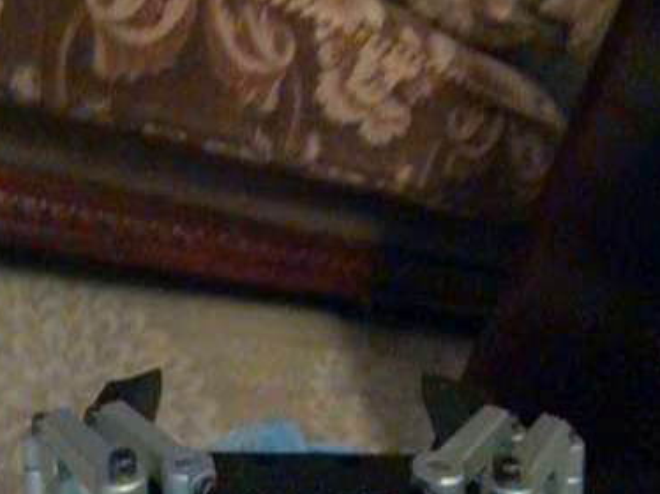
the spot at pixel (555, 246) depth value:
734 mm
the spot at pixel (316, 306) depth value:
1216 mm
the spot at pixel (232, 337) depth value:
998 mm
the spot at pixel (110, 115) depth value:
695 mm
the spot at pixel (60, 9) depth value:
623 mm
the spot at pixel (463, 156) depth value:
1031 mm
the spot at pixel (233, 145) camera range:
791 mm
